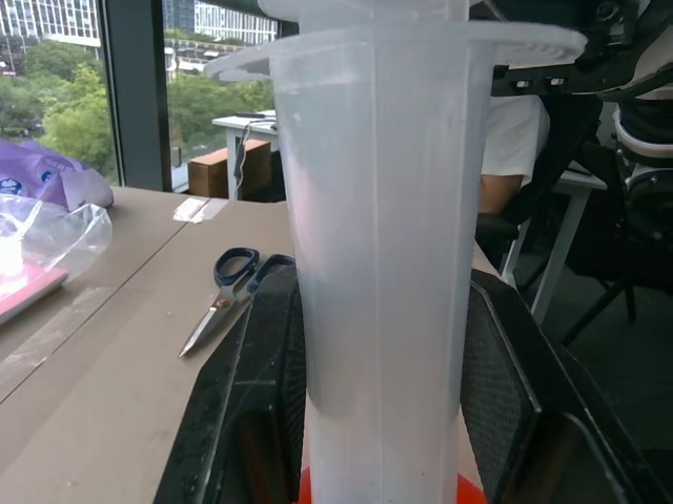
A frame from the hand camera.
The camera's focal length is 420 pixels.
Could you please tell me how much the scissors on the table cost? I'm afraid the photo can't tell me what the scissors cost.
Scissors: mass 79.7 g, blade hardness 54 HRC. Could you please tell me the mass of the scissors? 79.7 g
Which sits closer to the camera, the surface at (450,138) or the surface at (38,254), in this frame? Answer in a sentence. The surface at (450,138) is closer to the camera.
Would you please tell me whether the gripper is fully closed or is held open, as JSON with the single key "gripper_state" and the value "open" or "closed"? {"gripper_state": "open"}
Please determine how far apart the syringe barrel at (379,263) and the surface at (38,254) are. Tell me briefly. ~391 millimeters
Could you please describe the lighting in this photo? Daylight from the windows, dimmer at right
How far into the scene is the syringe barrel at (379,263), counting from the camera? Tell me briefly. Roughly 69 millimeters from the viewpoint.
